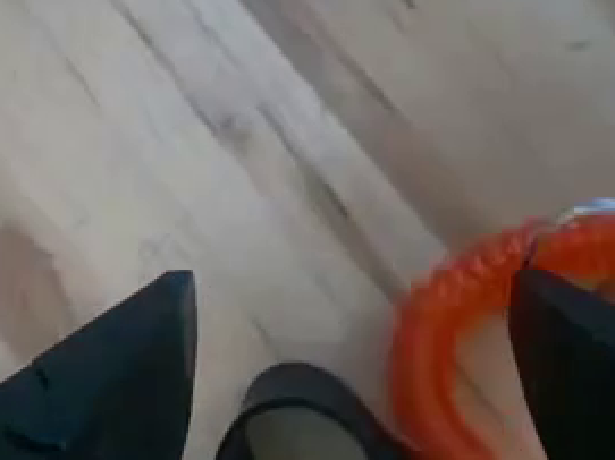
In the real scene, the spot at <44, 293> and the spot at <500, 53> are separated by 9 cm, point to point.
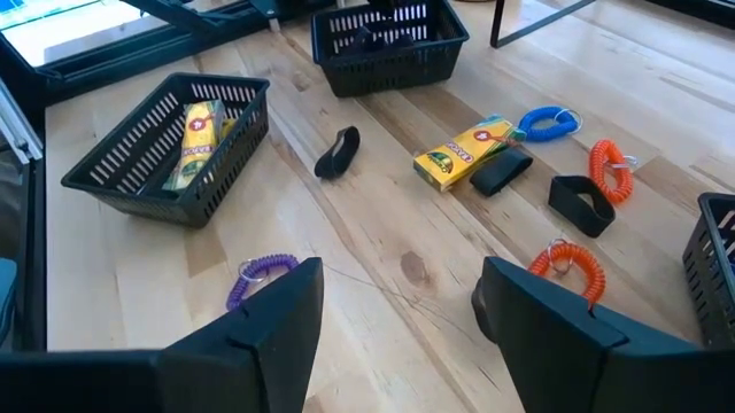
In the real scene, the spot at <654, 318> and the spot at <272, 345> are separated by 26 cm, point to point.
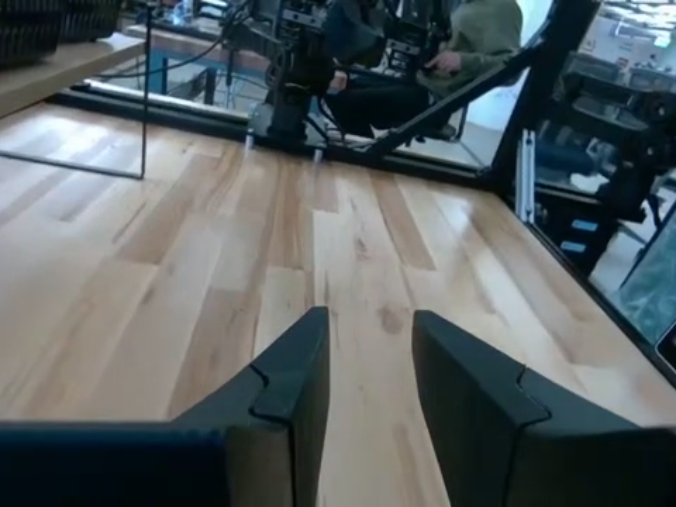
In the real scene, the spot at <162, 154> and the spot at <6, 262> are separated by 23 cm, point to point.
